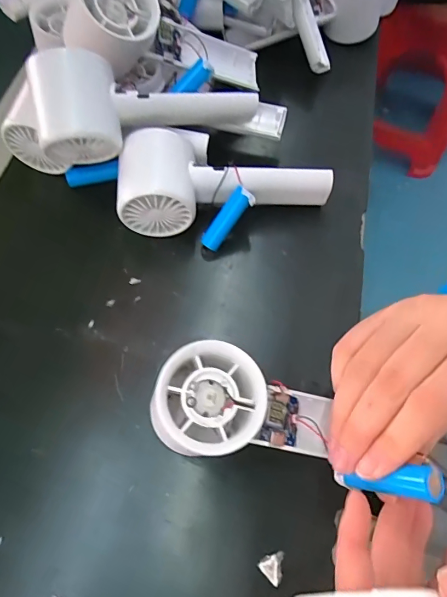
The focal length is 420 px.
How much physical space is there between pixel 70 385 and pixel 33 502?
7.0cm

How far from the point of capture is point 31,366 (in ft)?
0.918

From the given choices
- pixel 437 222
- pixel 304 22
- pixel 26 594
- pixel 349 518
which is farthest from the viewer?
pixel 437 222

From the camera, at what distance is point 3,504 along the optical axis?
24.3cm

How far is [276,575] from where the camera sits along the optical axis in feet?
0.746

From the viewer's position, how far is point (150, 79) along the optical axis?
13.10 inches

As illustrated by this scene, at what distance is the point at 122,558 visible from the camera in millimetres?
234

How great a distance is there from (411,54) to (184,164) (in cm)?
106.2

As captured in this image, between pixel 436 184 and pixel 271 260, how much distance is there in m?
1.379

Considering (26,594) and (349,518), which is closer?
(349,518)

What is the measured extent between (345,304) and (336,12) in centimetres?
29.1

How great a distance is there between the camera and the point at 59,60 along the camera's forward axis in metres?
0.267

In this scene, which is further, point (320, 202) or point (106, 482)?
point (320, 202)

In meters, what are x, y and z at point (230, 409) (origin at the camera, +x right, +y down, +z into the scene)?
(0.004, 0.059, 0.221)

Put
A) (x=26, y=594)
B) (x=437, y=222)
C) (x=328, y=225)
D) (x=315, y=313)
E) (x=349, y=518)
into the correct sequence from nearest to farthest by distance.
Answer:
(x=349, y=518)
(x=26, y=594)
(x=315, y=313)
(x=328, y=225)
(x=437, y=222)

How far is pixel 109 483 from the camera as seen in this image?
0.250 m

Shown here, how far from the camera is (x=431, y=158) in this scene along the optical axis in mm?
1287

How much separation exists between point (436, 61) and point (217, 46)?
101.9 centimetres

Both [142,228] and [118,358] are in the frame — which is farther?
[142,228]

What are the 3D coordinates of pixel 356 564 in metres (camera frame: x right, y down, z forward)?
(0.053, 0.105, 0.165)

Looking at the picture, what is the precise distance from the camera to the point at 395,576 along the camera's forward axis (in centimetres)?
17.5

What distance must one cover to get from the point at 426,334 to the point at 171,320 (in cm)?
16.6

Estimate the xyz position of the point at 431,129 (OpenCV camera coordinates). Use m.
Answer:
(0.615, -0.500, 1.231)
